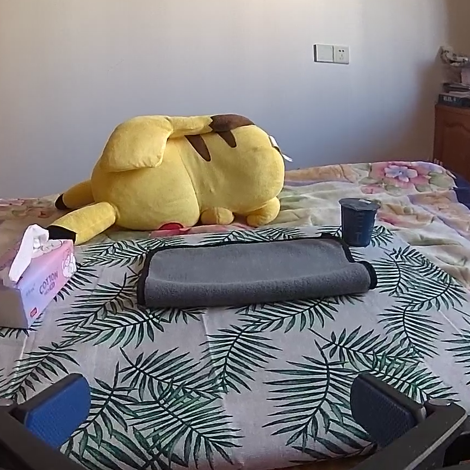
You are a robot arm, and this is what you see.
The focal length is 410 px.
Distance from camera: which is greater, the yellow plush toy or the leaf-print cloth?
yellow plush toy
Looking at the dark blue cup, how wide is it in inches? Leave out the unit.
2.2
